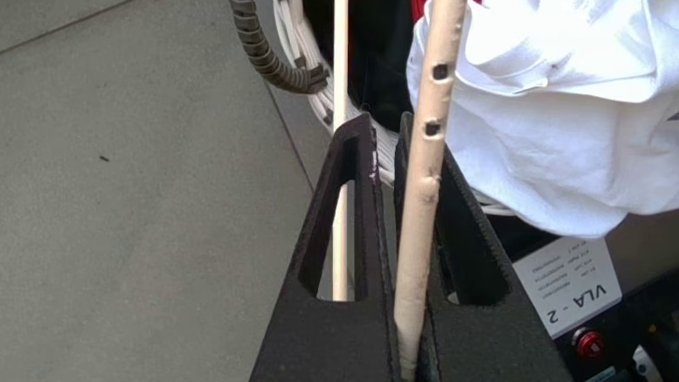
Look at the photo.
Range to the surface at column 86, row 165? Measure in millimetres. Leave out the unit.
643
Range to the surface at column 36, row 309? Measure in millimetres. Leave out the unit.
674
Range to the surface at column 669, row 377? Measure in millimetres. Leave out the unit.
553
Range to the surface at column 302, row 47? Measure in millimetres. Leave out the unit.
330
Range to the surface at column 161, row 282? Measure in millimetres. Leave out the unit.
698
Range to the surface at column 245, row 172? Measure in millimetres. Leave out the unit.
683
